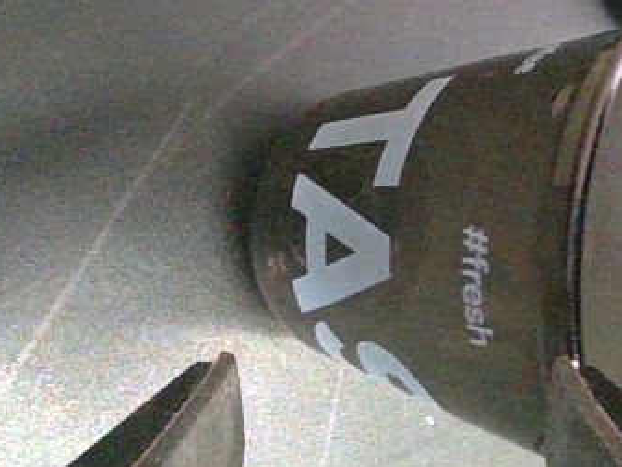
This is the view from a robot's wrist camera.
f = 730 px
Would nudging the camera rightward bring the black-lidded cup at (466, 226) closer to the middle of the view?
yes
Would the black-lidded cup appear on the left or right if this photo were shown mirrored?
left
